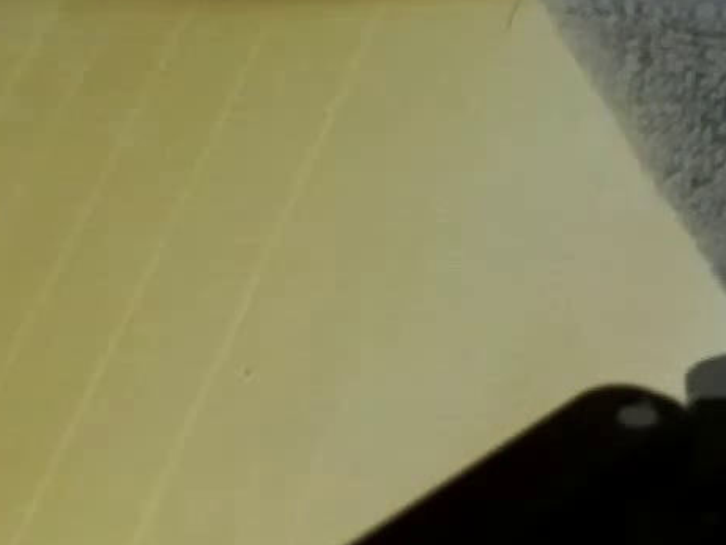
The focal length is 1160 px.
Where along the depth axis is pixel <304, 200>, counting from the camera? 49.2 centimetres
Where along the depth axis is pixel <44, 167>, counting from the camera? 64.9 centimetres
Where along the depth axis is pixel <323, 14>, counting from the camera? 53.2 centimetres
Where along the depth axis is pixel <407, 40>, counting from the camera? 48.6 centimetres
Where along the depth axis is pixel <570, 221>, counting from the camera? 39.2 centimetres
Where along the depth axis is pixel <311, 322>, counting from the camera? 46.2 centimetres
